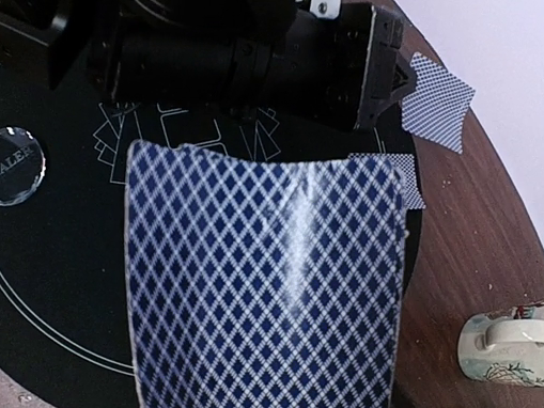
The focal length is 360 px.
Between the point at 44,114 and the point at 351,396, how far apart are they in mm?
293

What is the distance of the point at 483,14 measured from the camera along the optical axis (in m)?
0.39

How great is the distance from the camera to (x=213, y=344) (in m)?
0.06

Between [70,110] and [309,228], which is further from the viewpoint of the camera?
[70,110]

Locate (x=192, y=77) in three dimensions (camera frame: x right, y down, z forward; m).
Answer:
(-0.033, -0.052, 0.142)

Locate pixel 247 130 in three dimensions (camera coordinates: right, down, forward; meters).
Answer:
(-0.021, -0.064, 0.312)

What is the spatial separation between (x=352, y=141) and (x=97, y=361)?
0.30m

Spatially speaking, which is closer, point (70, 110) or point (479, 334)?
point (70, 110)

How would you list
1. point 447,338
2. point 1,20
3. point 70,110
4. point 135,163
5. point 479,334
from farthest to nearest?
point 447,338
point 479,334
point 70,110
point 1,20
point 135,163

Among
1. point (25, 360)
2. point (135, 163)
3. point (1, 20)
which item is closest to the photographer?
point (135, 163)

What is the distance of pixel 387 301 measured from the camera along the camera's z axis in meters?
0.07

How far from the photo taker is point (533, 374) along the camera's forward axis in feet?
0.78

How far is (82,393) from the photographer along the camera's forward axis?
8.10 inches

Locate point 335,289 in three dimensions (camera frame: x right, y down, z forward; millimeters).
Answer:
(12, 16, 66)

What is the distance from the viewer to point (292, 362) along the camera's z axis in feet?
0.21

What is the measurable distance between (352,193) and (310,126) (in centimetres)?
28.0

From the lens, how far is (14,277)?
210 millimetres

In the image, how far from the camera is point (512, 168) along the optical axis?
45.0 centimetres

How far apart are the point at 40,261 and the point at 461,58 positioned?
0.56 metres

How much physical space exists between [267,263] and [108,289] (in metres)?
0.21

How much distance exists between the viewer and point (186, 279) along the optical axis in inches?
2.51

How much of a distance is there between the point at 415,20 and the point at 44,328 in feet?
1.94

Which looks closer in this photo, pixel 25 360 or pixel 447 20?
pixel 25 360
